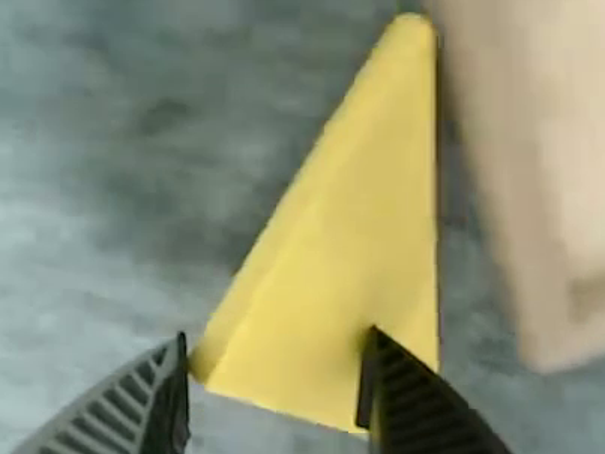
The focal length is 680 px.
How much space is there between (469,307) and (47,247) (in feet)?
0.268

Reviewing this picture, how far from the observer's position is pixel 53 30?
102 mm

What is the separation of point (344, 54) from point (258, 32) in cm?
1.4

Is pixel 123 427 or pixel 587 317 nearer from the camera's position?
pixel 123 427

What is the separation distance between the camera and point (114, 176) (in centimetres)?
11.4

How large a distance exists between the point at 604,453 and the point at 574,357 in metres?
0.042

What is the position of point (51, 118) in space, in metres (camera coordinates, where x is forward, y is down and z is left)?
(0.108, -0.018, 0.040)

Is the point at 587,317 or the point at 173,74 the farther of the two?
the point at 587,317

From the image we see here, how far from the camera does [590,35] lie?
4.36 inches

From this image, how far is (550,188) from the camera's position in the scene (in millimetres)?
122

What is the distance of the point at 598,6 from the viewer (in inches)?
4.27

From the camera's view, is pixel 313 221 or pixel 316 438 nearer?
pixel 313 221

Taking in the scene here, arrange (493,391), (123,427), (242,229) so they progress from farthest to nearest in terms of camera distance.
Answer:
(493,391)
(242,229)
(123,427)

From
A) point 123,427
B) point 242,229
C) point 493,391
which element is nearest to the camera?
point 123,427

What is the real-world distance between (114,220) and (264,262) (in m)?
0.030

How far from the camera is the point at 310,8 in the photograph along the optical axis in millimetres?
104

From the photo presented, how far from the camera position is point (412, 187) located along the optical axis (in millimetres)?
114

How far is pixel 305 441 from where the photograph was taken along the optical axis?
0.150m

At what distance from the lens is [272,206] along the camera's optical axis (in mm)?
120

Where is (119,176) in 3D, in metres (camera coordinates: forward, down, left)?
(0.114, -0.009, 0.031)

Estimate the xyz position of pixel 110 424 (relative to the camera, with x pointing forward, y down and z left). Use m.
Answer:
(0.096, 0.028, 0.027)

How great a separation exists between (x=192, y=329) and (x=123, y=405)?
0.033 metres

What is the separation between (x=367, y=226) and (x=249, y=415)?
2.24 inches
